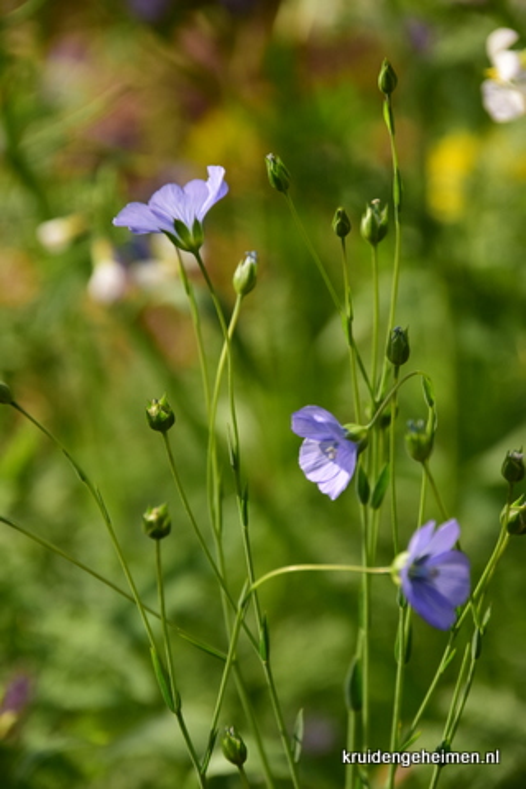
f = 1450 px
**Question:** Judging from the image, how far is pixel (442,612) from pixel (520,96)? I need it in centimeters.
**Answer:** 15.7 centimetres.

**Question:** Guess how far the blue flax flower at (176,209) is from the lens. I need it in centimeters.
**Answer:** 27.6 centimetres.

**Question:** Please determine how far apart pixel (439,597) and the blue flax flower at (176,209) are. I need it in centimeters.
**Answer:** 9.0 centimetres.

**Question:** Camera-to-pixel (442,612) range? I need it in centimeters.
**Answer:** 23.9 centimetres.

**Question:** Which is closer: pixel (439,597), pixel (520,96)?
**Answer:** Pixel (439,597).

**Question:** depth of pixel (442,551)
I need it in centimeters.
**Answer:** 23.9 centimetres.

